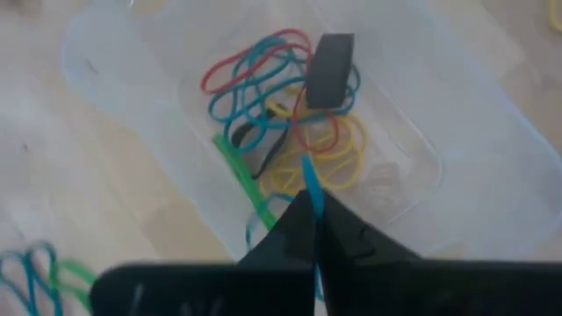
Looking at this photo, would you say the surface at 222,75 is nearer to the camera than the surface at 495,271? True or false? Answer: False
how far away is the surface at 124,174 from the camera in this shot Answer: I'd say 221 mm.
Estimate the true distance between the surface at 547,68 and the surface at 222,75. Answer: Looks like 205 mm.
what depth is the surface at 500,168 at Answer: 178 mm from the camera.
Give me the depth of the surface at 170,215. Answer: Looks like 215 mm.
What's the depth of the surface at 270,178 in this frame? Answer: Its depth is about 188 mm.
